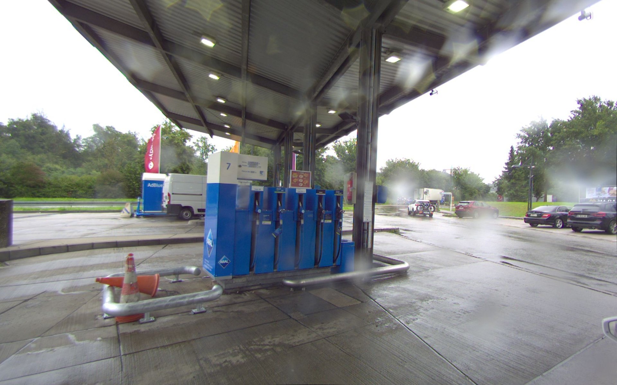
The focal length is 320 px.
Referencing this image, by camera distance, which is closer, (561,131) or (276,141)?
(276,141)

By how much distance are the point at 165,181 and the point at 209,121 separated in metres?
5.79

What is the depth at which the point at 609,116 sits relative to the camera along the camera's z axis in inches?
1575

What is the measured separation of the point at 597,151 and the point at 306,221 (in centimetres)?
5428

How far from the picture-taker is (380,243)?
31.5 feet

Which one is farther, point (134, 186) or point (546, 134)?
point (546, 134)

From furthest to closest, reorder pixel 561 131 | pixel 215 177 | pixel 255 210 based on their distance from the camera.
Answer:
1. pixel 561 131
2. pixel 255 210
3. pixel 215 177

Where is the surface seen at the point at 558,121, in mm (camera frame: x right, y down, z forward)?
(33615, -9565, 42866)

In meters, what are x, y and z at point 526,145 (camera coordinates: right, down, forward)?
(32.09, -7.05, 47.18)

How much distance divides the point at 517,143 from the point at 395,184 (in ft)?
98.7

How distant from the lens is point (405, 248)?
8.71 meters

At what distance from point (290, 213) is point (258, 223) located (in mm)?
574

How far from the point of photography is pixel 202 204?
5042 millimetres

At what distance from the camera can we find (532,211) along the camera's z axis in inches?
803

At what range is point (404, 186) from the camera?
7646 centimetres

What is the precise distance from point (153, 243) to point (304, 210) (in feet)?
17.6

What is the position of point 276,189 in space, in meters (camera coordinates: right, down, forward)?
(-0.55, -0.08, 5.10)

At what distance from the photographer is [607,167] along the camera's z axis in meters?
45.7

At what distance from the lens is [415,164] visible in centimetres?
7991

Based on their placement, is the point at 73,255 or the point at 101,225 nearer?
the point at 73,255

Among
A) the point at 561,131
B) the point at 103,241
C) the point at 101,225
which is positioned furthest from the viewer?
the point at 561,131

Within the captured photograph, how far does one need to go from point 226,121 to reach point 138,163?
2556cm

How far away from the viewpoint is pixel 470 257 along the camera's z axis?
305 inches
